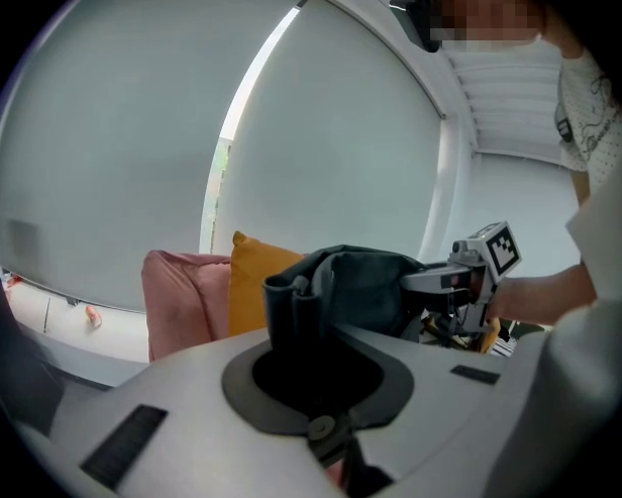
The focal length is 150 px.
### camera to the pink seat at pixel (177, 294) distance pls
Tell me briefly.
0.25 metres from the camera.

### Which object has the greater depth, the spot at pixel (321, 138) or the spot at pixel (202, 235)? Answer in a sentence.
The more distant is the spot at pixel (321, 138).

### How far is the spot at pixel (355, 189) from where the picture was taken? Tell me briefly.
Somewhere near 0.79 metres.

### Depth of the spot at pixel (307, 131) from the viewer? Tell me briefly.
About 0.58 metres from the camera.

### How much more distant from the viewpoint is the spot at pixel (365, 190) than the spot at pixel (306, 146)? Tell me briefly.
Just about 0.22 metres.

